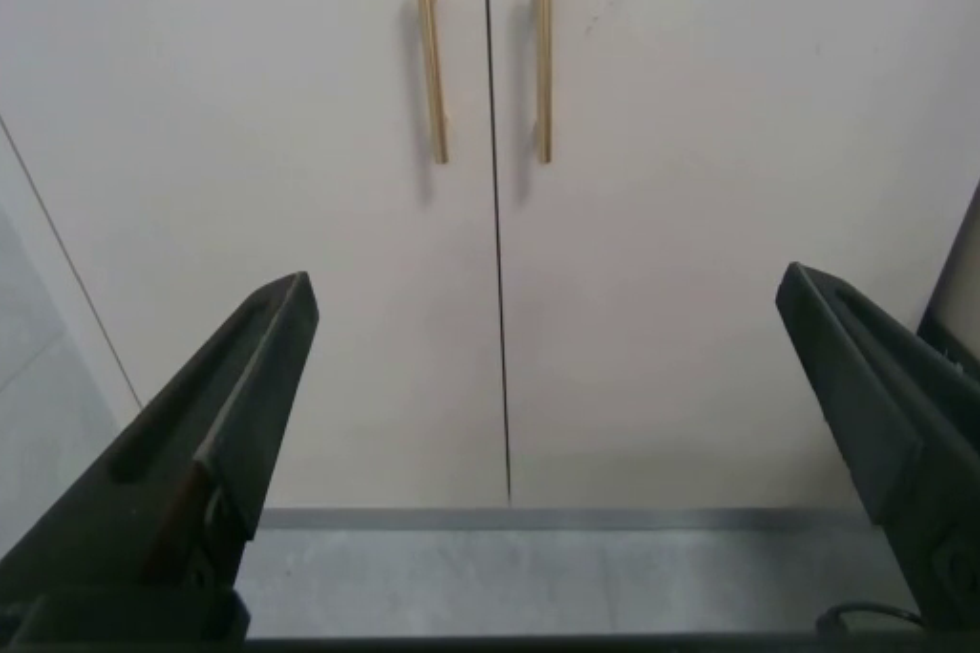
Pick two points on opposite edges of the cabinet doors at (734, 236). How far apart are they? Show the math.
Physical size: about 39.2 cm
Endpoints: (501, 236), (954, 236)
Size in pixels = 954 - 501 = 453 px
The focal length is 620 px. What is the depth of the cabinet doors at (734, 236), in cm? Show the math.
Distance = focal length * physical size / size in pixels = 620 * 39.2 / 453 = 53.7 cm
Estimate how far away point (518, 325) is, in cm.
58.7
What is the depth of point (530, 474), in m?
0.717
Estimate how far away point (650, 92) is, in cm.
45.9
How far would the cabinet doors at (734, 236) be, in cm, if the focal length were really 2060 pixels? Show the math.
Distance = focal length * physical size / size in pixels = 2060 * 39.2 / 453 = 178.3 cm
